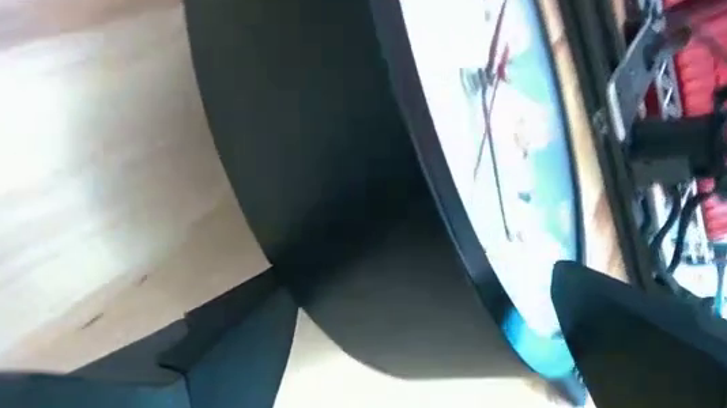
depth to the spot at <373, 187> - 7.6 cm
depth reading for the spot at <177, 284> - 14.7 cm
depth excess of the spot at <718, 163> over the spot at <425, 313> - 24.3 cm
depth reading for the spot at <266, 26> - 7.5 cm
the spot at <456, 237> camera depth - 7.5 cm
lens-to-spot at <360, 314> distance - 9.3 cm
